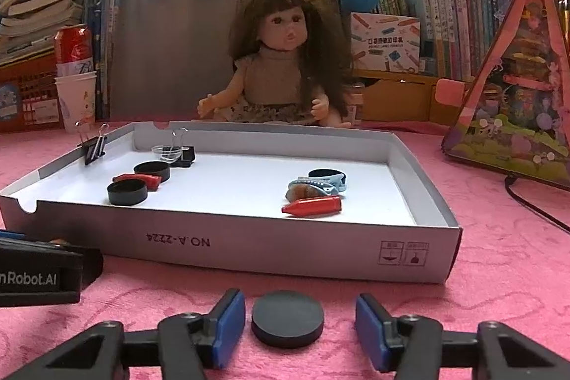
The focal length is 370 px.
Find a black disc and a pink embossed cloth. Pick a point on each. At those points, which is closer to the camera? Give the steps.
Black disc: at (287, 318), depth ≈ 15.0 cm
Pink embossed cloth: at (529, 293), depth ≈ 18.8 cm
Compare the depths: 15.0 < 18.8
Closer: black disc
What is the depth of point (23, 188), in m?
0.222
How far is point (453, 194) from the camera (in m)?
0.329
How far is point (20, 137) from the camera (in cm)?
51.3
